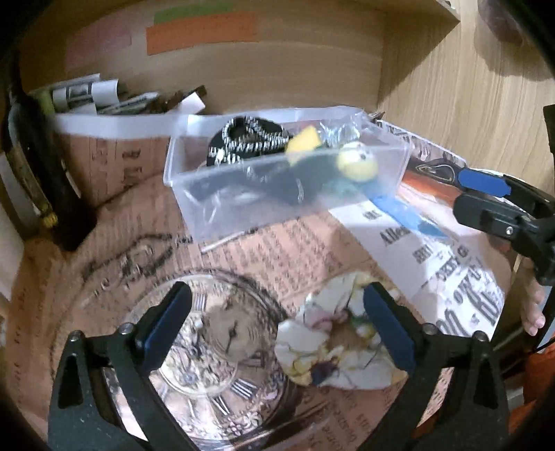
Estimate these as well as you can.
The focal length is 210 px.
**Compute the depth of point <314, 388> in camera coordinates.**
9.9 centimetres.

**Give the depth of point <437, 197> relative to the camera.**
24.2 centimetres.

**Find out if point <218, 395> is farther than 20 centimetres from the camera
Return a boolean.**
False

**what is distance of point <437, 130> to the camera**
31.9 centimetres.

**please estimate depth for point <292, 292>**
15.3 centimetres.

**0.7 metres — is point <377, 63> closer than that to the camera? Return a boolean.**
True

